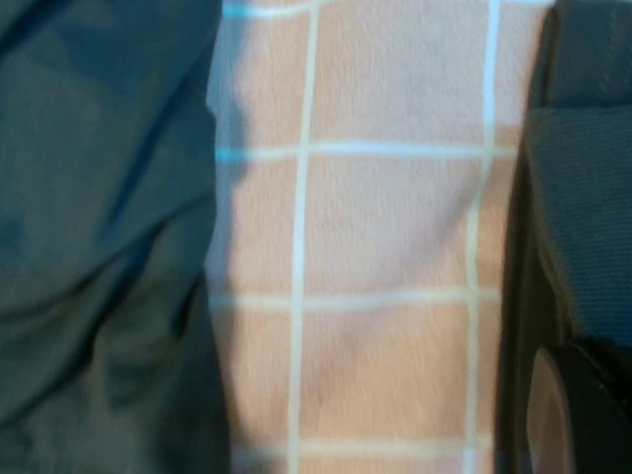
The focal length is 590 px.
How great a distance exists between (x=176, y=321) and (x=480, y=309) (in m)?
0.074

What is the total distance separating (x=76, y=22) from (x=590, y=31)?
11.9 centimetres

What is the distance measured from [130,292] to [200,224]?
2.3 centimetres

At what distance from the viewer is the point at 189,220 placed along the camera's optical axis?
0.471 ft

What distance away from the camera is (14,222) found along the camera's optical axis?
0.141 m

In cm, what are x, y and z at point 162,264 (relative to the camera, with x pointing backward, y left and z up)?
(-14.3, 3.6, -0.7)

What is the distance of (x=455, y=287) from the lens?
0.148 metres

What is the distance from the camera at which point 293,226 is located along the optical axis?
148 mm

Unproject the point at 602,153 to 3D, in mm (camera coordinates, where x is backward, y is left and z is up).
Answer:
(-133, -66, 19)

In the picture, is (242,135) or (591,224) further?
(242,135)

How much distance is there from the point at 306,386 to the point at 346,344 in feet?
0.047

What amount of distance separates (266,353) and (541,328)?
67 mm

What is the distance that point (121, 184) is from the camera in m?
0.139

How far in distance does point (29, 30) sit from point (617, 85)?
135 millimetres

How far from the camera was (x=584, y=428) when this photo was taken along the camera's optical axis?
0.282 ft

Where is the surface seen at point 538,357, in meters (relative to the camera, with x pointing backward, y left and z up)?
(-0.111, -0.043, -0.023)

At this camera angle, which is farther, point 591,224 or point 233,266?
point 233,266

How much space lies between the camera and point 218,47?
0.496 ft

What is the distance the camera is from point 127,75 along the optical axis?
13.8 cm

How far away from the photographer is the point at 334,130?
0.147 meters
